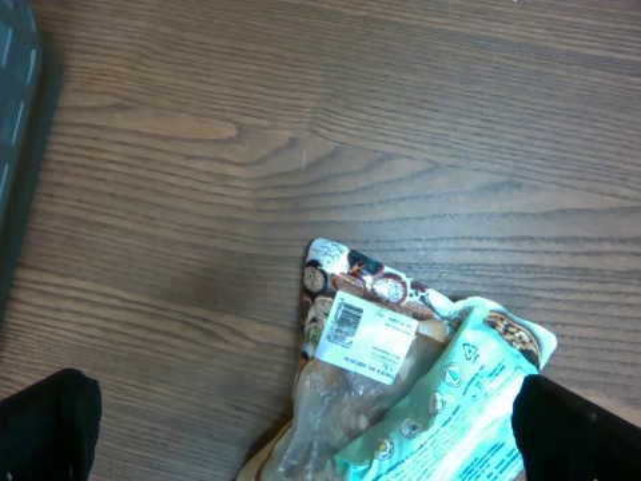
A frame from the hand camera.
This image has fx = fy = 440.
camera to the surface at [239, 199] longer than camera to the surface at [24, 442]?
Yes.
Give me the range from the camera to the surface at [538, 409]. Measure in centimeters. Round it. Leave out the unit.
9
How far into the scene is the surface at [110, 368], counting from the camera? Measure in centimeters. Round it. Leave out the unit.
27
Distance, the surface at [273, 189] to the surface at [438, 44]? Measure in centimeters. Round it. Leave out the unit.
15
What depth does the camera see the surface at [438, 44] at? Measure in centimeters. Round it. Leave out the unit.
29
